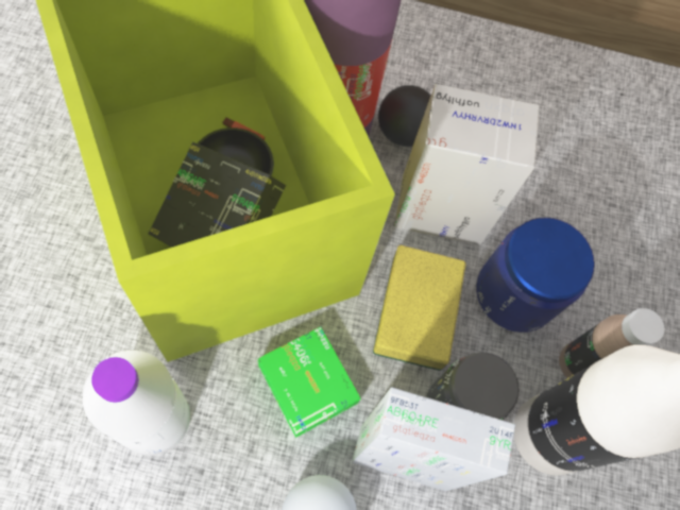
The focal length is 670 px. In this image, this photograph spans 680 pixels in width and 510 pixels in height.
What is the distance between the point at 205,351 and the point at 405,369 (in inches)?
7.70

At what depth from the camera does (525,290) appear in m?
0.605

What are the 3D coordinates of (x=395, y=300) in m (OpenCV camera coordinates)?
(0.054, 0.044, 0.656)

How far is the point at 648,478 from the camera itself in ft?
2.111

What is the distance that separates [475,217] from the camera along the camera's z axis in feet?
2.194

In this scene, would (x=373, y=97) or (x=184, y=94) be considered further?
(x=184, y=94)

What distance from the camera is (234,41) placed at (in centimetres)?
71.3

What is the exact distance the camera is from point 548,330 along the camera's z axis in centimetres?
69.3

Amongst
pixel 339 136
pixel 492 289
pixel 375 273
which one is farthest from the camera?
pixel 375 273

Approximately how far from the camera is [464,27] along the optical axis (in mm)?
839

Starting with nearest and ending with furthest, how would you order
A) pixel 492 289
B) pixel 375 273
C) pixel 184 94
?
pixel 492 289
pixel 375 273
pixel 184 94

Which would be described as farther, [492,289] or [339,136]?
[492,289]

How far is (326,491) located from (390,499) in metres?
0.086

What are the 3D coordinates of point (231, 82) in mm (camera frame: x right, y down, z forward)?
(-125, -198, 772)

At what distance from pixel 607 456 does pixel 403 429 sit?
6.71 inches

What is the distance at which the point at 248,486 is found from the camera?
60.9 cm

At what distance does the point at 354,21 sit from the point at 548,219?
0.251m

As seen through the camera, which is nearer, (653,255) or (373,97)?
(373,97)

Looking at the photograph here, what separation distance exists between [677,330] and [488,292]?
216 mm

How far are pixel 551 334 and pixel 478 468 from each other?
263 mm

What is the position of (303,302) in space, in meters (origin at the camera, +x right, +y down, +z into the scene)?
(-0.035, 0.045, 0.638)

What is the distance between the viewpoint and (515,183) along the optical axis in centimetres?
59.9

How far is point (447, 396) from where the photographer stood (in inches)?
22.51
